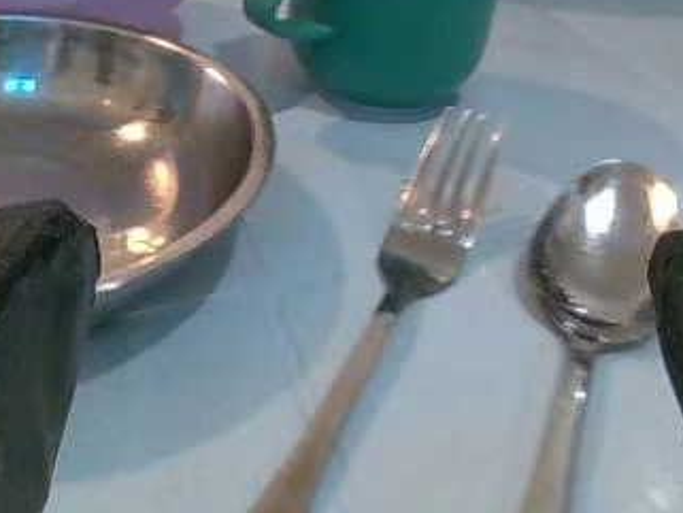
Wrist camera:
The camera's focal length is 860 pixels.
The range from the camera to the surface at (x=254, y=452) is 18.3 centimetres.
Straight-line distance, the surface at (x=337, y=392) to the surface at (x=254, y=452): 2.6 centimetres.
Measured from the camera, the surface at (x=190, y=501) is 17.1 centimetres away.
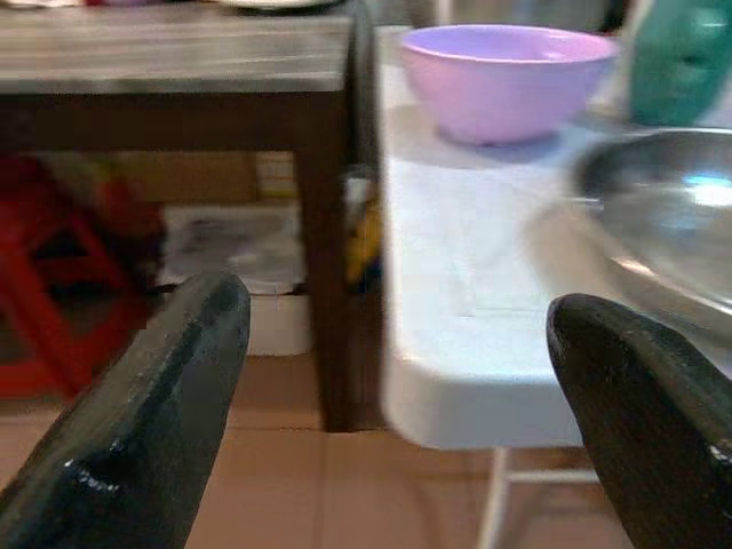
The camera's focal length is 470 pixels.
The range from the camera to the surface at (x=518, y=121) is 29.8 centimetres.
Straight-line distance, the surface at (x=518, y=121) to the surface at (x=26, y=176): 95.4 centimetres.
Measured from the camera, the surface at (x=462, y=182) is 28.4 centimetres away.
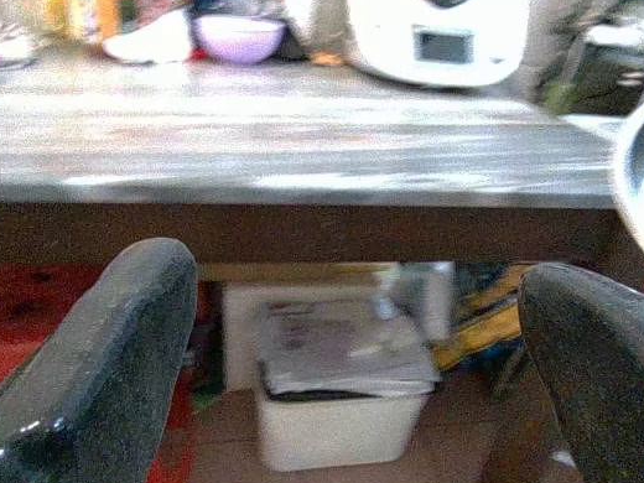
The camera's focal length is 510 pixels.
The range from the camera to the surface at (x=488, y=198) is 44.8 centimetres.
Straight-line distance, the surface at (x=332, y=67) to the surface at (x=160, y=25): 29.0 centimetres.
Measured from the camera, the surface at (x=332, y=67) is 87.3 centimetres away.
